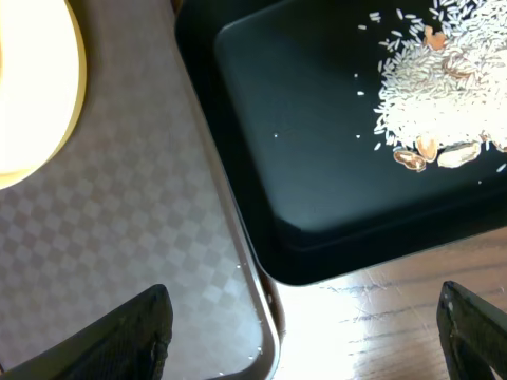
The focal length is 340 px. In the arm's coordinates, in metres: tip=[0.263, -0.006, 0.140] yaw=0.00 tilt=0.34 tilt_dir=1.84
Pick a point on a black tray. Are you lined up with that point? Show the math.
Black tray: pixel (341, 211)
Where the gripper would land: (318, 216)
Gap right in the picture ~ 0.016 m
Gap up in the picture ~ 0.004 m
Picture right, in the arm's axes = (cos(yaw), sin(yaw)) = (cos(0.00), sin(0.00)) = (1.000, 0.000)
Picture up, in the arm's axes = (-sin(yaw), cos(yaw)) = (0.000, 1.000)
Move = gap right * picture right + gap up * picture up = 0.016 * (1.000, 0.000) + 0.004 * (0.000, 1.000) = (0.016, 0.004) m
Goal = tip + move = (0.263, -0.006) + (0.016, 0.004) = (0.279, -0.002) m
Length of the move = sqrt(0.016**2 + 0.004**2) = 0.016 m
Lined up (within 0.02 m)? 0.016 < 0.02, so yes
